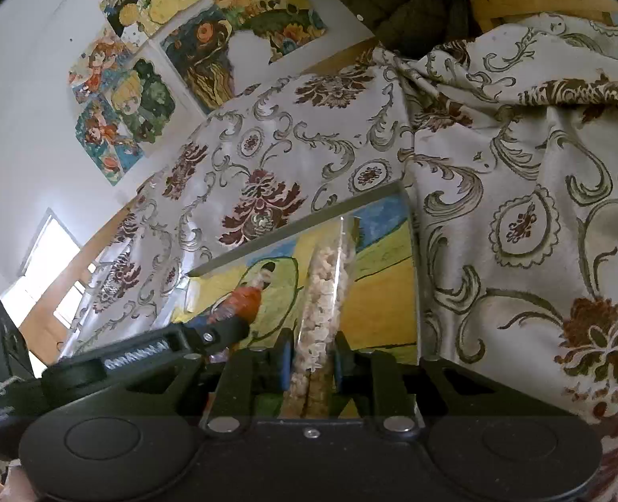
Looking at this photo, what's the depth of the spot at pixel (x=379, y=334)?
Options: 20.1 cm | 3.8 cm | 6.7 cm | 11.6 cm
20.1 cm
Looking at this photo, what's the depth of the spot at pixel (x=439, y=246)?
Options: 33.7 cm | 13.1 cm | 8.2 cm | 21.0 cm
21.0 cm
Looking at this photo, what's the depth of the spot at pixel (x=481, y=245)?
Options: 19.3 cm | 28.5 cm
19.3 cm
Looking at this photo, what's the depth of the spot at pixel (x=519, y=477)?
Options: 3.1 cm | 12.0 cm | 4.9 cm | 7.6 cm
3.1 cm
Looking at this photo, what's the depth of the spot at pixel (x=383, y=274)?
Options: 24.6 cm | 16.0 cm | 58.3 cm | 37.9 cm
24.6 cm
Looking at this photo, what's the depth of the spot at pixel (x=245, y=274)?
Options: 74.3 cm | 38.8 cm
38.8 cm
